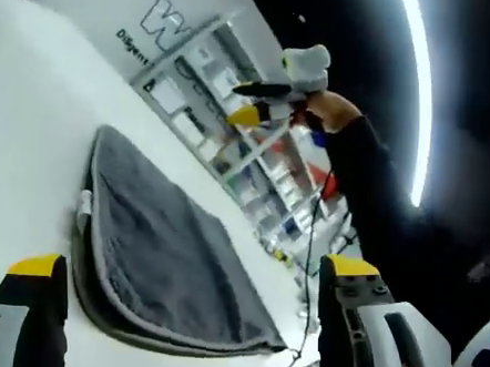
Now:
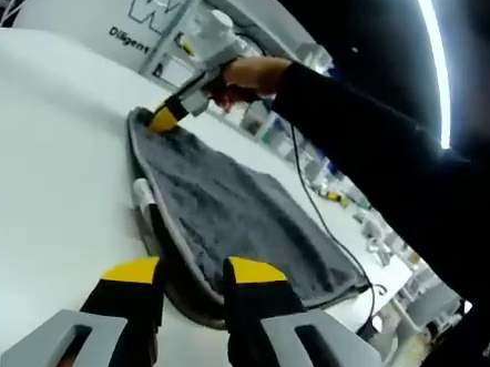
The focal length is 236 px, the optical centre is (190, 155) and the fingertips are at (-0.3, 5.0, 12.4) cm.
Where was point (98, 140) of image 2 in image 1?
[67, 142]
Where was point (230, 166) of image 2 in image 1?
[181, 201]
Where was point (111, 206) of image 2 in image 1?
[59, 210]
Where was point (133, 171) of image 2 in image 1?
[85, 181]
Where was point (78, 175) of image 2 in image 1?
[38, 172]
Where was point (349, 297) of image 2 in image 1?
[261, 353]
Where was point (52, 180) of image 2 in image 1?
[15, 170]
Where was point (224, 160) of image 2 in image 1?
[177, 193]
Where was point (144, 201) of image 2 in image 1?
[81, 210]
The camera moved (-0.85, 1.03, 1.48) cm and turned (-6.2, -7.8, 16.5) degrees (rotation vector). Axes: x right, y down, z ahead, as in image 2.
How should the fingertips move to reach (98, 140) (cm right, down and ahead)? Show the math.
Same point in image 1: (67, 142)
Lens distortion: too large to triangulate
Depth by eye ≈ 22.7 cm
Right of the camera ≈ -9.4 cm
Down from the camera ≈ -1.6 cm
Offset = (right, down, depth) - fingertips = (-9.4, -1.6, 22.7) - (-0.3, 5.0, 12.4) = (-9.1, -6.6, 10.3) cm
Would the fingertips close on that exact spot? no
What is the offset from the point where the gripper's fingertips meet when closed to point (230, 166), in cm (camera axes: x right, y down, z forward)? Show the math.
Same point in image 1: (181, 201)
Lens distortion: small
With the camera's turn undone = (181, 201) rotated by (6.2, 7.8, -16.5) degrees = (222, 172)
Parallax in x = 222 - 230 = -8 px, too small to triangulate
Depth by eye ≈ 35.7 cm
Right of the camera = (x - centre x) · depth / focal length = (230 - 190) · 35.7 / 236 = 6.1 cm
Down from the camera = (y - centre y) · depth / focal length = (166 - 155) · 35.7 / 236 = 1.7 cm
Offset = (right, down, depth) - fingertips = (6.1, 1.7, 35.7) - (-0.3, 5.0, 12.4) = (6.4, -3.3, 23.3) cm
Would the fingertips close on that exact spot? no
